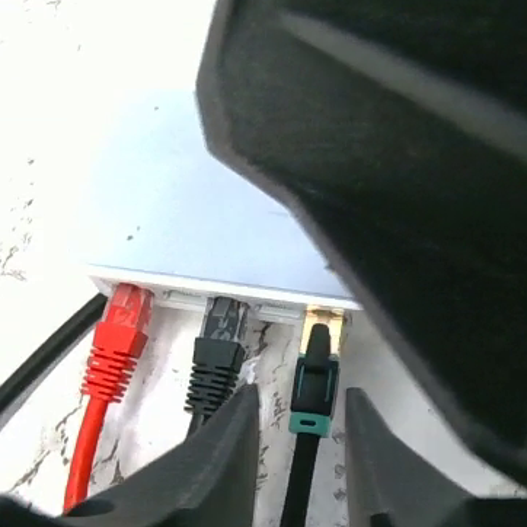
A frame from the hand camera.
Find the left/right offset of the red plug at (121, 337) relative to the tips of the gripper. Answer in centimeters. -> 5.4 cm left
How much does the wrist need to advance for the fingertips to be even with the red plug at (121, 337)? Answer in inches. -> Approximately 0.9 in
